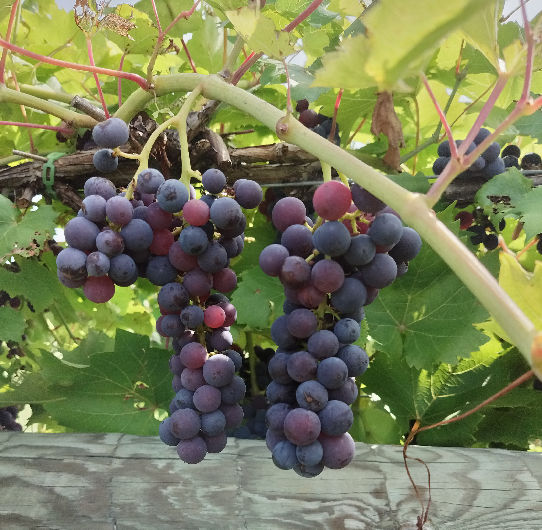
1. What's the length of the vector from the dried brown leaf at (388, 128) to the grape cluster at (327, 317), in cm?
11.5 cm.
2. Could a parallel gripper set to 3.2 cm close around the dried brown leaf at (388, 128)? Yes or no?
Yes.
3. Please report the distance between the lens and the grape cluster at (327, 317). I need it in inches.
13.6 in.
